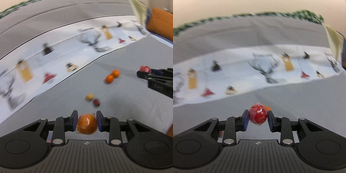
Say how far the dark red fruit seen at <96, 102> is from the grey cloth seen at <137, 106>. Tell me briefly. Looks like 15.0 cm.
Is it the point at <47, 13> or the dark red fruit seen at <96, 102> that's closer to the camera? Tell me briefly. The nearer one is the dark red fruit seen at <96, 102>.
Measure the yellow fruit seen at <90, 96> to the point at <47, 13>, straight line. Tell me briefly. Somewhere around 51.1 cm.
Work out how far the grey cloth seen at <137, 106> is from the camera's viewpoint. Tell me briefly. 31.7 cm or so.
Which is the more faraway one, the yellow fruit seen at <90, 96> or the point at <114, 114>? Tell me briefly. I'd go with the yellow fruit seen at <90, 96>.
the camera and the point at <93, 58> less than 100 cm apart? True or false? true
